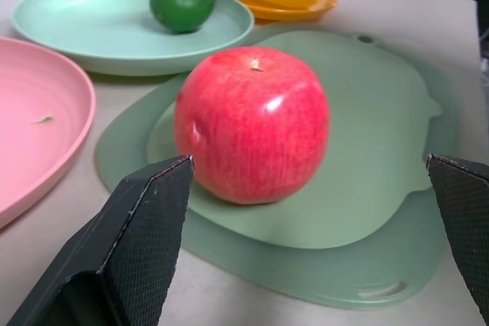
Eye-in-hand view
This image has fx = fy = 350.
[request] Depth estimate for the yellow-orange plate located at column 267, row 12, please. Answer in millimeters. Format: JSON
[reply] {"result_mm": 372}
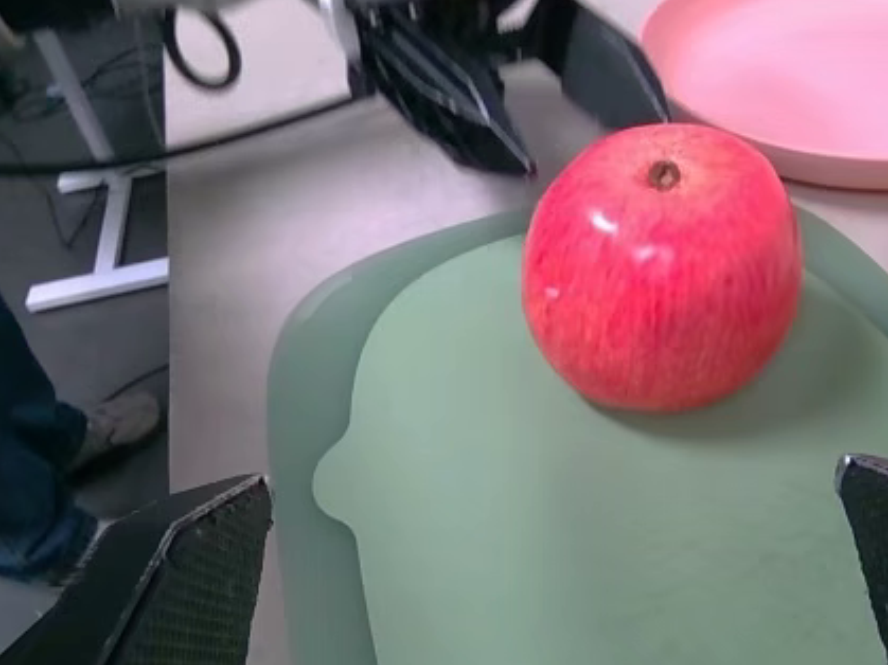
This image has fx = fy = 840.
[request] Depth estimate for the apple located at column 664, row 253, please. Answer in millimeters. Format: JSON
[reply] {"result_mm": 206}
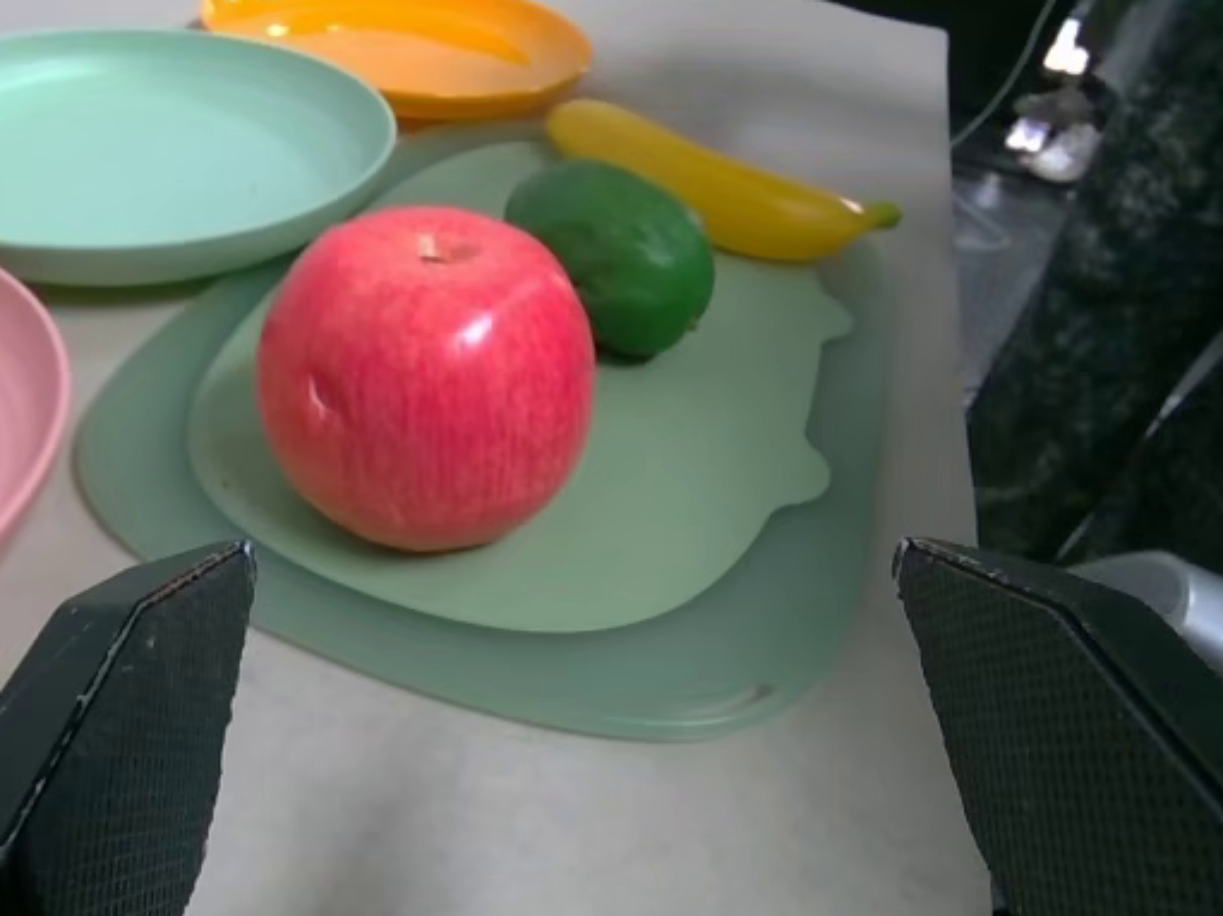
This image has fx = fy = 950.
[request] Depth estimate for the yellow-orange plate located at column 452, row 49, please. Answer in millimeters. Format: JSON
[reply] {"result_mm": 506}
